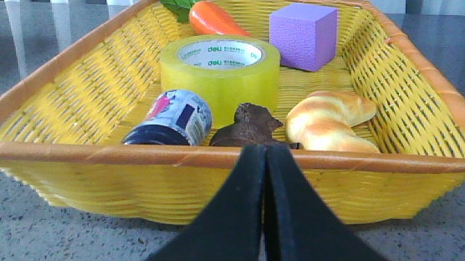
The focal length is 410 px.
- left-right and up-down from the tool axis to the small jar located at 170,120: left: 0.066 m, down: 0.052 m
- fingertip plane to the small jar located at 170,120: 0.144 m
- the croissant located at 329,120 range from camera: 0.301 m
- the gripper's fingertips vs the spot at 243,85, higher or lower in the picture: lower
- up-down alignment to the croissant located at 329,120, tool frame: down: 0.066 m
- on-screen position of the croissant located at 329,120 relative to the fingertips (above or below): above
